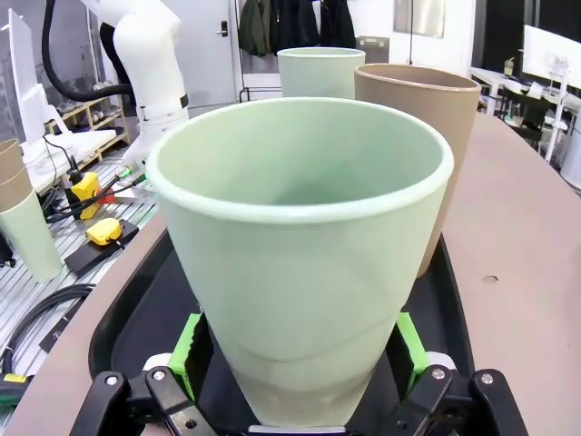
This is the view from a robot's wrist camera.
[INFO] lens-to-spot at pixel (125, 371) distance: 192 mm
[INFO] sensor-to-spot at pixel (489, 59) distance: 3187 mm
[INFO] camera-to-spot at pixel (332, 37) distance: 3168 mm
[INFO] farther one between the spot at pixel (514, 153) and the spot at pixel (565, 346): The spot at pixel (514, 153)
